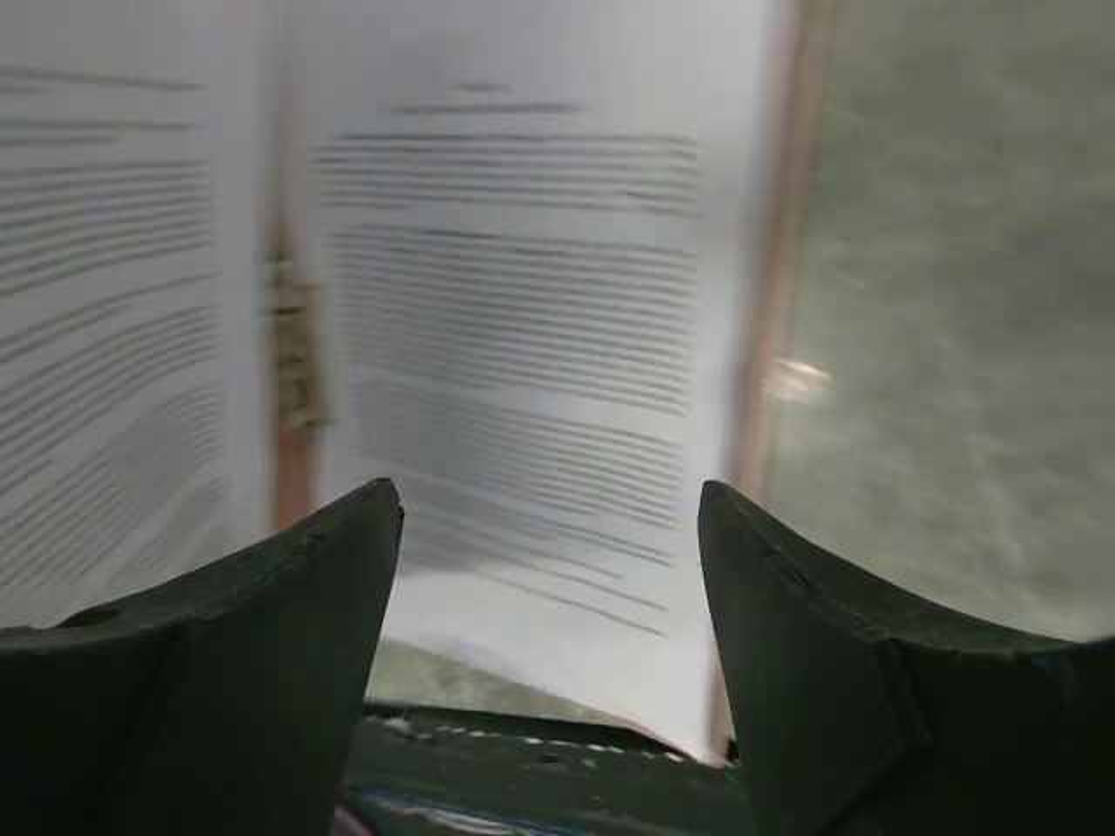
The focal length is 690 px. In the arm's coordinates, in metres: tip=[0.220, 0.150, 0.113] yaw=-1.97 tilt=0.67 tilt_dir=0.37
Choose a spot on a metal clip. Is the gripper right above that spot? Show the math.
Metal clip: at (300, 373)
Where the gripper would land: (708, 359)
Offset right in the image: about -0.204 m
Offset up in the image: about -0.039 m
Image right, in the arm's axes = (cos(yaw), sin(yaw)) = (cos(-1.97), sin(-1.97)) = (-0.389, -0.921)
Image up, in the arm's axes = (-sin(yaw), cos(yaw)) = (0.921, -0.389)
Move = offset right * image right + offset up * image up = -0.204 * (-0.389, -0.921) + (-0.039) * (0.921, -0.389) = (0.043, 0.203) m
Target = tip + move = (0.220, 0.150) + (0.043, 0.203) = (0.263, 0.353) m
Length of the move = sqrt(0.043^2 + 0.203^2) = 0.208 m
Lined up (within 0.02 m)? 0.208 >= 0.02, so no
